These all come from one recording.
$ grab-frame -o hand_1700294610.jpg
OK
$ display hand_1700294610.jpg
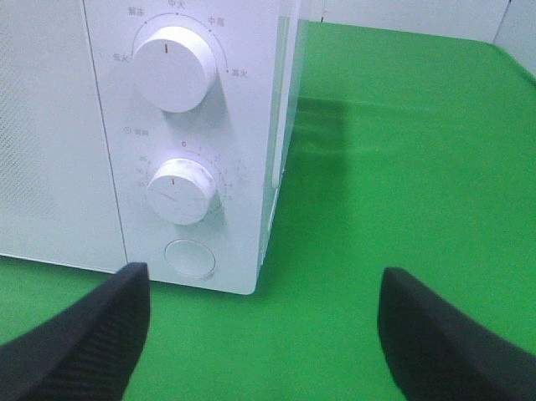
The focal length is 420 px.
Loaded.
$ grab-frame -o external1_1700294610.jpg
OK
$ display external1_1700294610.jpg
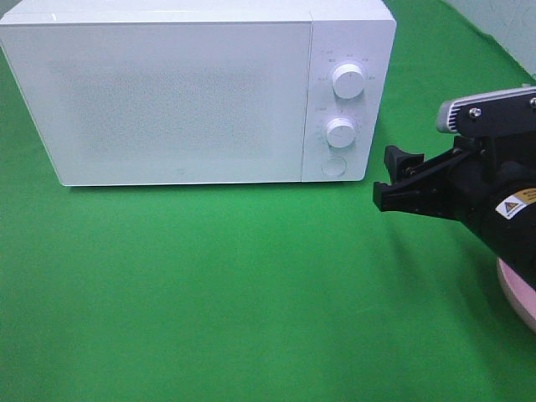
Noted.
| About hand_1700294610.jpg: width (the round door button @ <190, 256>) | 36 mm |
